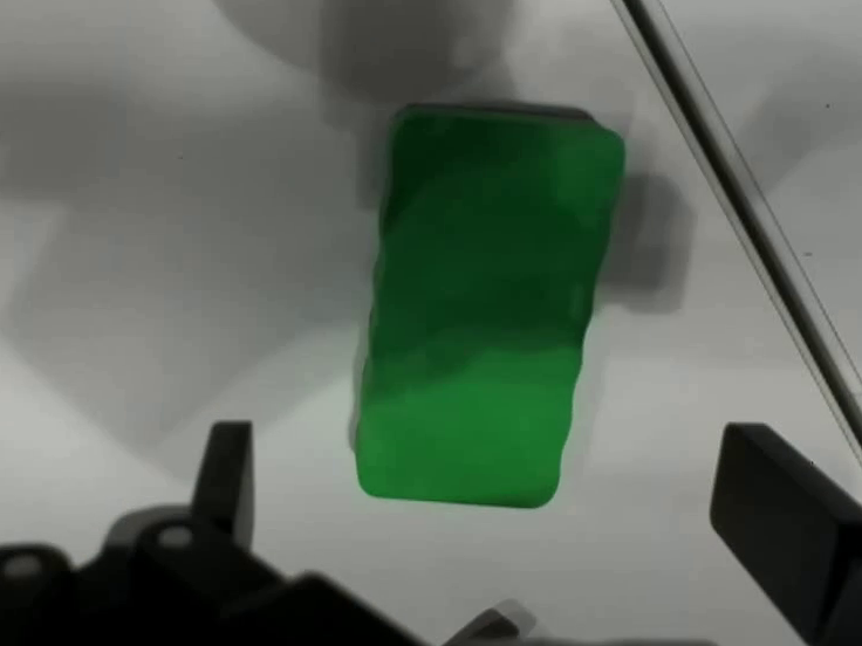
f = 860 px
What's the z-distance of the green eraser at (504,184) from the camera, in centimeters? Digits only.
19.8
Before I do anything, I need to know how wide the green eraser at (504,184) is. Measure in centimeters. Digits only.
5.2
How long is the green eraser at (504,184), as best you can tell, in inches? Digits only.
3.9
